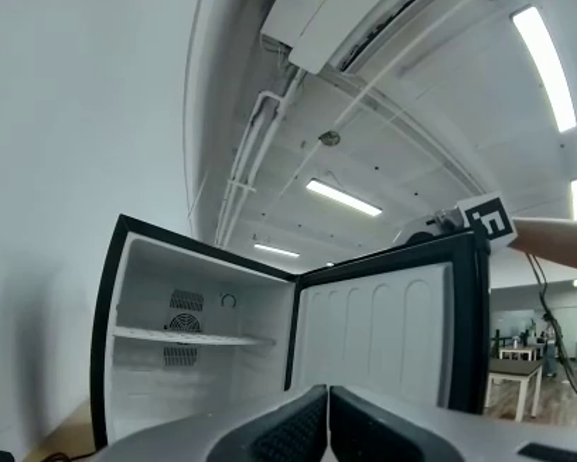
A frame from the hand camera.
Compute the depth of pixel (270, 256) in camera coordinates.
A) 5.8 meters B) 10.1 meters C) 17.7 meters
Answer:
A
What's the distance to pixel (137, 346) from the camera position?
A) 0.4 meters B) 0.8 meters C) 1.7 meters
Answer:
A
Compare the depth of pixel (484, 188) and pixel (508, 416); which is closer to the camera?
A) pixel (484, 188) B) pixel (508, 416)
Answer:
B
Now find how far pixel (357, 188) is from pixel (484, 188).
A) 2.3 meters B) 3.5 meters C) 8.4 meters D) 5.4 meters
Answer:
A
ok so pixel (357, 188) and pixel (467, 106), which one is further away from the camera in this shot
A) pixel (467, 106) B) pixel (357, 188)
Answer:
B
camera to pixel (259, 137) distance pls
A) 2.3 meters B) 3.9 meters
Answer:
A
